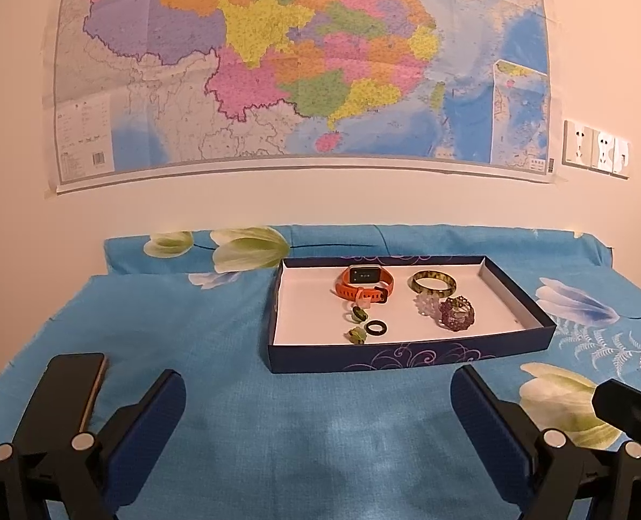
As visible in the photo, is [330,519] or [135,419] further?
[330,519]

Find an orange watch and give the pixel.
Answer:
[364,282]

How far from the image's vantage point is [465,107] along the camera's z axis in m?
0.459

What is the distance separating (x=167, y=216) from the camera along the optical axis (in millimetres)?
503

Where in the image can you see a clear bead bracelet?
(427, 304)

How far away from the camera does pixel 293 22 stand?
39.8 cm

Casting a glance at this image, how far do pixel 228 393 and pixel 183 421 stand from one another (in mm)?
47

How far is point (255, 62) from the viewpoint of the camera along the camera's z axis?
421mm

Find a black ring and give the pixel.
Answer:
(376, 328)

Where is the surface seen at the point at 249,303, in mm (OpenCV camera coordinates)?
(-85, 52, 386)

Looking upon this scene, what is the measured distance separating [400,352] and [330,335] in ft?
0.272

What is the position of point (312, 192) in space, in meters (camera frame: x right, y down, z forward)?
(-0.013, -0.105, 0.506)

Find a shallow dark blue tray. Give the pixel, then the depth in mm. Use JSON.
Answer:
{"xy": [408, 358], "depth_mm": 279}

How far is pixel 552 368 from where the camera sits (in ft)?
0.864

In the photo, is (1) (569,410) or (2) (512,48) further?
(2) (512,48)

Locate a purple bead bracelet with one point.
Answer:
(458, 312)

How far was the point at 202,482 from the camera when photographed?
17.4cm

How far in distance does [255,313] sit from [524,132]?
0.535 m

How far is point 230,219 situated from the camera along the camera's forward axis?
514 mm

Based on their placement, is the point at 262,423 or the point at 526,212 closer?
the point at 262,423

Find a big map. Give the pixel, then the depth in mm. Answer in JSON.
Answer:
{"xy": [299, 48], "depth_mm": 415}

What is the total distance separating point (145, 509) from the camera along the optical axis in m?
0.145

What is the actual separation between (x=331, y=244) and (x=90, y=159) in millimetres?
446
